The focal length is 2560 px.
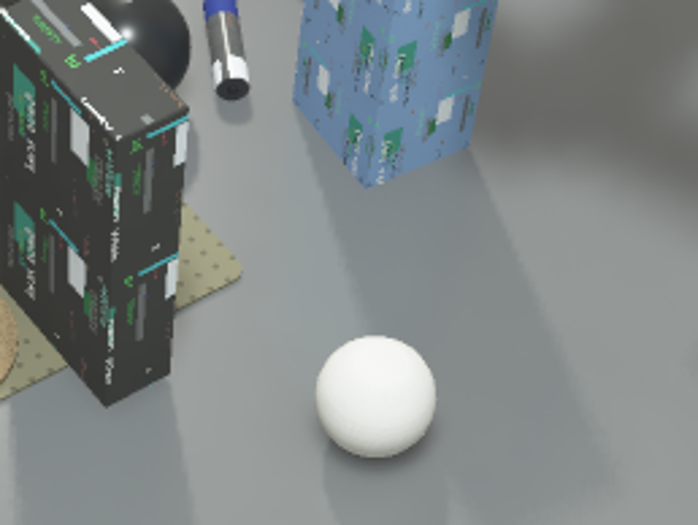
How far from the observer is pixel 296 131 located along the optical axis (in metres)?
1.348

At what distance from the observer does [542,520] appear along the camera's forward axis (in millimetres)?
1201

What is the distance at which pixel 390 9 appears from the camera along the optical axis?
1231 millimetres

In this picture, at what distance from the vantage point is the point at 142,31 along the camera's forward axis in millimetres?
1295

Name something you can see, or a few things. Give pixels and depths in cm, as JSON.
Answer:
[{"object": "battery", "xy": [225, 47], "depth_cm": 135.8}, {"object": "ball", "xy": [374, 396], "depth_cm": 117.4}]
